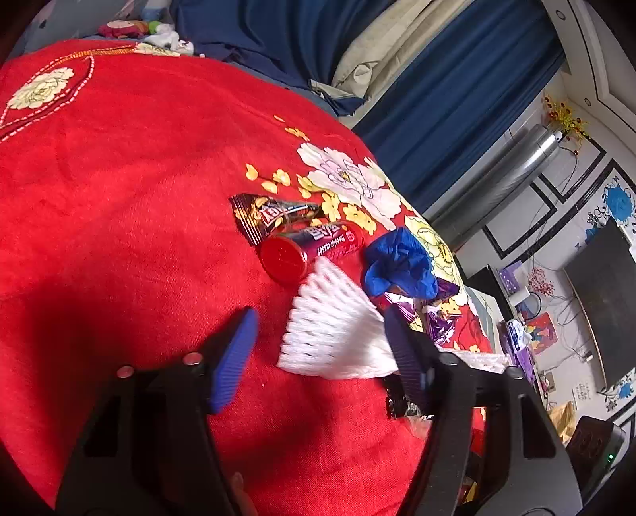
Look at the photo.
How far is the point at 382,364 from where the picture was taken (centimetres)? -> 11.8
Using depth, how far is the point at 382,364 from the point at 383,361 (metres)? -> 0.002
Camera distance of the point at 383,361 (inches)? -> 4.7
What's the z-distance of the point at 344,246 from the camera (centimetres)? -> 17.4
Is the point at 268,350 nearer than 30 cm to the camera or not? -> yes
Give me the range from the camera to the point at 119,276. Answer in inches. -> 3.2
